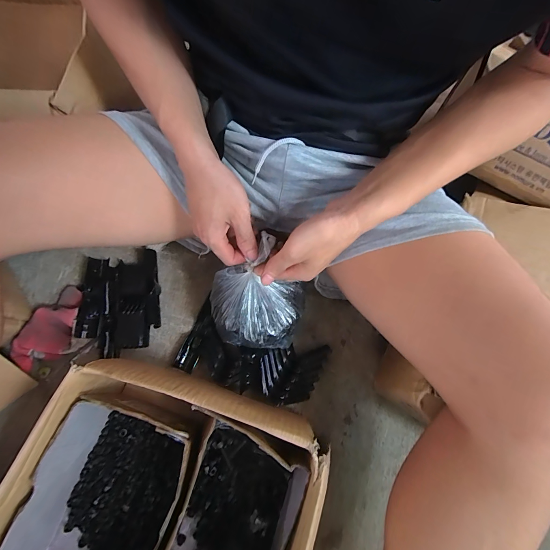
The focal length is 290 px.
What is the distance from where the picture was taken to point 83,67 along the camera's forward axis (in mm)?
363

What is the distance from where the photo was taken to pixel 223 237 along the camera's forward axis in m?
0.34

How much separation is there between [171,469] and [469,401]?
356 millimetres

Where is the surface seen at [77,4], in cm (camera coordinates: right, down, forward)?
(-32.3, -44.1, 47.5)

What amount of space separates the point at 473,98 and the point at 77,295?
593 mm

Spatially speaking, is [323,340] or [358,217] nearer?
[358,217]

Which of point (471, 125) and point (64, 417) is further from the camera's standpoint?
point (64, 417)

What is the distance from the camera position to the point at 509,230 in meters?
0.41

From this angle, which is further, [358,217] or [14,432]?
[14,432]

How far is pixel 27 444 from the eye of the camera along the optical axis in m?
0.30

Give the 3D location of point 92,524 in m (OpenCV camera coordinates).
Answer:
(-0.231, 0.316, 0.368)

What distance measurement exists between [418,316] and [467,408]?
0.309 ft

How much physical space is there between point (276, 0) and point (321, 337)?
0.41 metres

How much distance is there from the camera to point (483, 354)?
0.27 m

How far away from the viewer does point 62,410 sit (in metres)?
0.32

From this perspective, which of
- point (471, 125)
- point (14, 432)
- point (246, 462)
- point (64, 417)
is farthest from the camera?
point (14, 432)

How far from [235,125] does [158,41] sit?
104mm

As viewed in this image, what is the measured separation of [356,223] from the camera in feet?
0.97

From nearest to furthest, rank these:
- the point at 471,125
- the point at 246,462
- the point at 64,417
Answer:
the point at 471,125, the point at 64,417, the point at 246,462

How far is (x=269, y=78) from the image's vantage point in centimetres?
29.6

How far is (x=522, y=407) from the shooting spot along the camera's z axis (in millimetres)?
242

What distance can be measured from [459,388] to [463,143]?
0.23m

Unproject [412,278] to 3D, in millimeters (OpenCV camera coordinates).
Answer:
(153, 3, 325)
